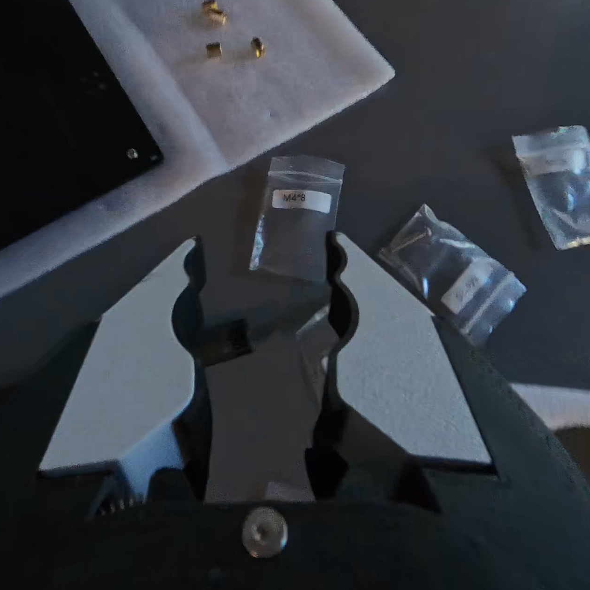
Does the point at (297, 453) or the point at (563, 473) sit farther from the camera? The point at (297, 453).
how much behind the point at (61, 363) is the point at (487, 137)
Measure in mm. About 127 millimetres.
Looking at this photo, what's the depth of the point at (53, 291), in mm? About 180 millimetres.
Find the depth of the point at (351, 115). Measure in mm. About 207 millimetres.
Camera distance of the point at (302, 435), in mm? About 172 millimetres.
